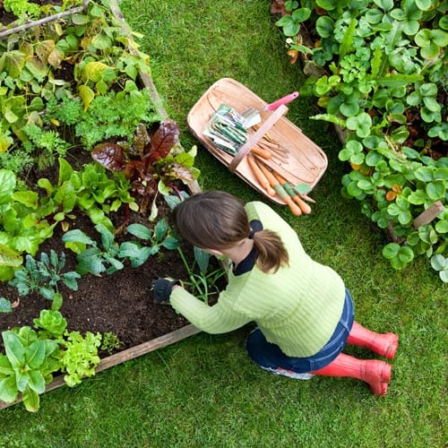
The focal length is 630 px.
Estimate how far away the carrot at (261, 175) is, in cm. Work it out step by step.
Edges: (247, 156), (272, 196)
True size ≈ 25.8 cm
Apparent size = √((272 - 247)² + (196 - 156)²) = 47 px
Distance from the camera = focal length · true size / apparent size = 630 · 25.8 / 47 = 345.8 cm
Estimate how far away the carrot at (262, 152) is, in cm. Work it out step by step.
Edges: (252, 148), (271, 157)
True size ≈ 11.6 cm
Apparent size = √((271 - 252)² + (157 - 148)²) = 21 px
Distance from the camera = focal length · true size / apparent size = 630 · 11.6 / 21 = 348.0 cm
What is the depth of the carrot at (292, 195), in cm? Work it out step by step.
Edges: (275, 171), (305, 214)
True size ≈ 29.0 cm
Apparent size = √((305 - 275)² + (214 - 171)²) = 52 px
Distance from the camera = focal length · true size / apparent size = 630 · 29.0 / 52 = 351.3 cm
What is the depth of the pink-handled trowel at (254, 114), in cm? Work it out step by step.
Edges: (242, 122), (298, 92)
True size ≈ 35.4 cm
Apparent size = √((298 - 242)² + (122 - 92)²) = 64 px
Distance from the camera = focal length · true size / apparent size = 630 · 35.4 / 64 = 348.5 cm
